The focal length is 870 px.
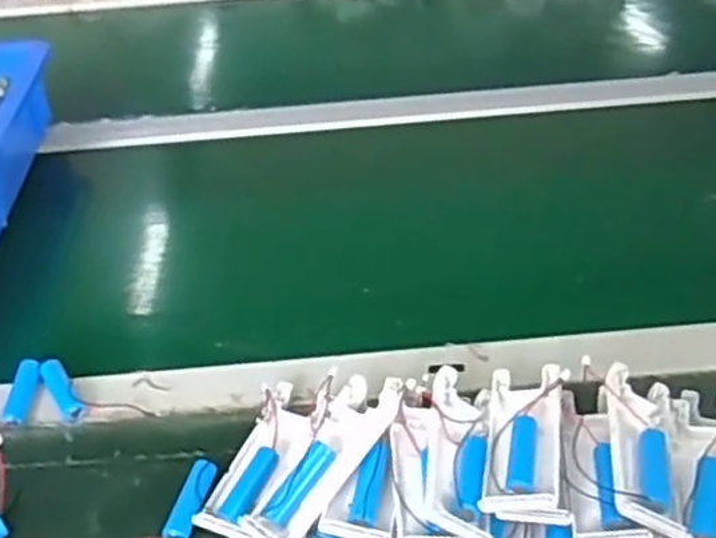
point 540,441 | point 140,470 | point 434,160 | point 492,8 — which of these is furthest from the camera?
point 492,8

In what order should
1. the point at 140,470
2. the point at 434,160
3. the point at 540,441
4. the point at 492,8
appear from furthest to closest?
the point at 492,8 → the point at 434,160 → the point at 140,470 → the point at 540,441

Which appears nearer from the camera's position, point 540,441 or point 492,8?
point 540,441

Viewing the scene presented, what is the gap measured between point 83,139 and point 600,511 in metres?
0.587

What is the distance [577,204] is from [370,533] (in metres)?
0.429

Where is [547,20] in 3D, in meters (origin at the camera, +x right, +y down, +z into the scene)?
(0.247, -0.325, 1.140)

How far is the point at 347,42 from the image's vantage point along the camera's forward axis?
1.124 meters

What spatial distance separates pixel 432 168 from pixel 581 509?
0.390 m

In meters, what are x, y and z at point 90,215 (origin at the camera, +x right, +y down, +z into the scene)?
(-0.247, -0.049, 0.814)

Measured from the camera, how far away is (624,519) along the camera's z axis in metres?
0.438

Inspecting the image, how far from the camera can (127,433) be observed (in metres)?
0.542

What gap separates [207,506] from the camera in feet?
1.600

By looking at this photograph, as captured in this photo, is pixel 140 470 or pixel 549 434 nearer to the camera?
pixel 549 434

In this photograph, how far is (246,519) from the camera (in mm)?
474

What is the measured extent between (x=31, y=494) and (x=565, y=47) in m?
0.902

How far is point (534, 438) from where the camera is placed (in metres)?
0.468

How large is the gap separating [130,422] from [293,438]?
0.105 metres

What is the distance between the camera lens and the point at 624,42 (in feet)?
3.747

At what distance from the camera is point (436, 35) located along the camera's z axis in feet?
3.734

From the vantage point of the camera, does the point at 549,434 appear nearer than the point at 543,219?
Yes

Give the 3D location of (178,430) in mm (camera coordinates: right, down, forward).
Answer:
(-111, 100, 541)

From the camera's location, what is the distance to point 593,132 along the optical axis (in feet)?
2.619

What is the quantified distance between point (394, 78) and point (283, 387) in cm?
70.2
